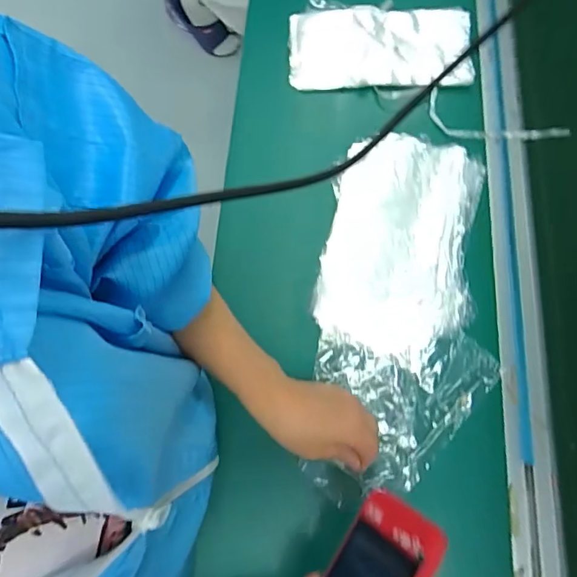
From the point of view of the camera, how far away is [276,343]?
49.8 centimetres

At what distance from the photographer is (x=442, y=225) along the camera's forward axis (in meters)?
0.511

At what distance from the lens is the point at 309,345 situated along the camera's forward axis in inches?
19.47

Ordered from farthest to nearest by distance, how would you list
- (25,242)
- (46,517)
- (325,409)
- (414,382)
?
1. (414,382)
2. (325,409)
3. (46,517)
4. (25,242)

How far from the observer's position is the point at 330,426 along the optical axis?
0.393m

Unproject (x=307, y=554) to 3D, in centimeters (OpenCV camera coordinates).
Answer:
(1.7, 23.9, 43.1)

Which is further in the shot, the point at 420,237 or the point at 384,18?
the point at 384,18

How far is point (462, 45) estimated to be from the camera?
0.608 metres

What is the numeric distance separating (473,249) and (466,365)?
13.0 cm

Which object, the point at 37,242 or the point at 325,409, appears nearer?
the point at 37,242

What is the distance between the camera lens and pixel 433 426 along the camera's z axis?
45.8cm

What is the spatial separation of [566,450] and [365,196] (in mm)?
608

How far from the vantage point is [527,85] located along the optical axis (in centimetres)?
122.3

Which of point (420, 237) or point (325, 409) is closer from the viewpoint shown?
point (325, 409)

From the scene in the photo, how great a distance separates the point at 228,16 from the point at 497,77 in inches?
47.65

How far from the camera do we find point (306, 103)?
590 millimetres

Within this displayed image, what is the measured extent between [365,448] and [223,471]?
15.1 cm

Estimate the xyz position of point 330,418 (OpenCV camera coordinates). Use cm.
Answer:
(3.5, 10.7, 39.6)

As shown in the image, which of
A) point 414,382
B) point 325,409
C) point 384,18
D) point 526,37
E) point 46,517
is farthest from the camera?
point 526,37

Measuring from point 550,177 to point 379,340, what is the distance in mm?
579

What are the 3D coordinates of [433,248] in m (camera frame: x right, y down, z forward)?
(0.152, -0.042, 0.504)

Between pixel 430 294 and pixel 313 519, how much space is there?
0.244 meters

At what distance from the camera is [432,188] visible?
520 millimetres
